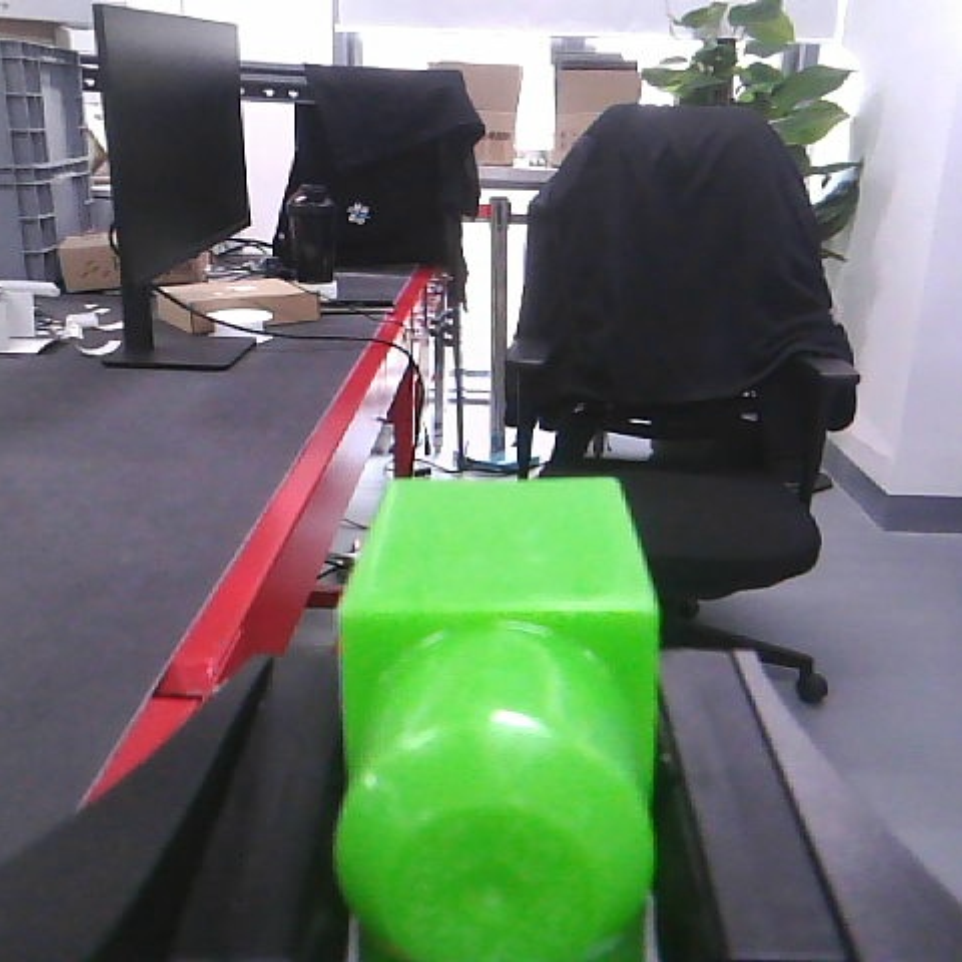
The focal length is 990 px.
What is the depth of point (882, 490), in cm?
277.6
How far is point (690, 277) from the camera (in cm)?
193.0
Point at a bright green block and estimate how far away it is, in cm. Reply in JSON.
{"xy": [496, 582], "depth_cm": 9.3}
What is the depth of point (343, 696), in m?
0.093
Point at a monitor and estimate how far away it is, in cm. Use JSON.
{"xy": [167, 173], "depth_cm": 127.6}
